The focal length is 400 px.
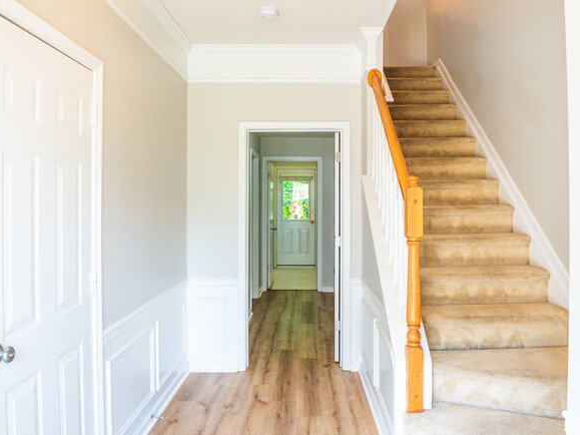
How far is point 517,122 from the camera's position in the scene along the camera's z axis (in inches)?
112

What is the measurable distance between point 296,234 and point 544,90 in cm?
709

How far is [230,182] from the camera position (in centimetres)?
340

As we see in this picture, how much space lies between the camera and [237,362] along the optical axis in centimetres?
340

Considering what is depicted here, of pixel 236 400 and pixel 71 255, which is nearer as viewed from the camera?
pixel 71 255

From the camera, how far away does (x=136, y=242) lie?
7.73 ft

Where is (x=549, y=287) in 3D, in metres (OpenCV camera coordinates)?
(1.61, 0.43, 2.50)

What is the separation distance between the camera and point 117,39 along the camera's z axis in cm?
212

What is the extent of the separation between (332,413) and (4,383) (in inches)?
78.8

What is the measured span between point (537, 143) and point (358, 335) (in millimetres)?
1940

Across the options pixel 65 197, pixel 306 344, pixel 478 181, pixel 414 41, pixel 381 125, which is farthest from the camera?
pixel 414 41

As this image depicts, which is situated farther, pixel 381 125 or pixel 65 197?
pixel 381 125

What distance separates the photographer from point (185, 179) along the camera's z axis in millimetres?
3341

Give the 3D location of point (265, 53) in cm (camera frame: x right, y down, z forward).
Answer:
(-20, -136, 334)

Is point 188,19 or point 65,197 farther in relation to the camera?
point 188,19

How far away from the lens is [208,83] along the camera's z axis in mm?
3374

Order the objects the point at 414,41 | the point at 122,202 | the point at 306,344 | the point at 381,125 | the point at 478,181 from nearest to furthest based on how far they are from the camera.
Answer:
1. the point at 122,202
2. the point at 381,125
3. the point at 478,181
4. the point at 306,344
5. the point at 414,41

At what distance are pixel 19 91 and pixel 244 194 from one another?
2117 millimetres

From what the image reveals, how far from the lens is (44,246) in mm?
1517

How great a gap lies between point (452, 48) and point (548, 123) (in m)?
2.10

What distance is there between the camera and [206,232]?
340cm

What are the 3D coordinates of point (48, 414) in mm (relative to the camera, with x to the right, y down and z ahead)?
(-925, 754, 1544)

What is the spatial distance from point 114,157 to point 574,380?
2087mm
